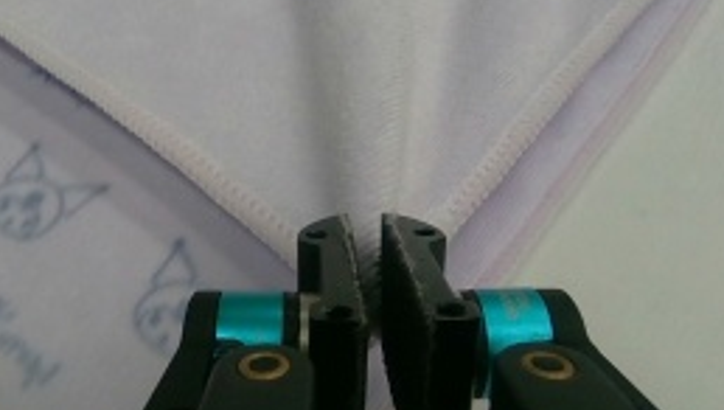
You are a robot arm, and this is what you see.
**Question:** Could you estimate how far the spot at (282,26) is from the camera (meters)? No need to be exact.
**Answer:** 0.17 m

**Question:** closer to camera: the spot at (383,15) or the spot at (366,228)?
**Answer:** the spot at (366,228)

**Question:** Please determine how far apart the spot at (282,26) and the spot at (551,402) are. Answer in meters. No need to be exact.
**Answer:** 0.14 m

